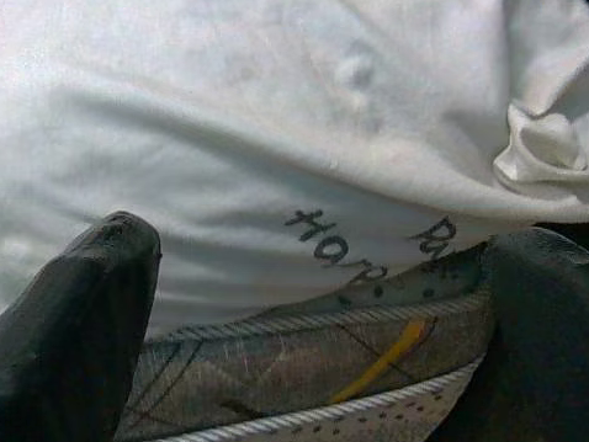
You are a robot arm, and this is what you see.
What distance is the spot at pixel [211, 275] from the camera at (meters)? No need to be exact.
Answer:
~0.22 m
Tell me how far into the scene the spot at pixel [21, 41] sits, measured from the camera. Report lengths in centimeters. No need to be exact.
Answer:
~22 cm
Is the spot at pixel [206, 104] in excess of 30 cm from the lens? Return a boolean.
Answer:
false
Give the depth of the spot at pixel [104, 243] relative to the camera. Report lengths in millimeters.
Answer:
~80 mm
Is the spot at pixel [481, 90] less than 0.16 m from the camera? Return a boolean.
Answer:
false
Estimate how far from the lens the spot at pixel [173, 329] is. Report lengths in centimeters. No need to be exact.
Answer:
~24 cm
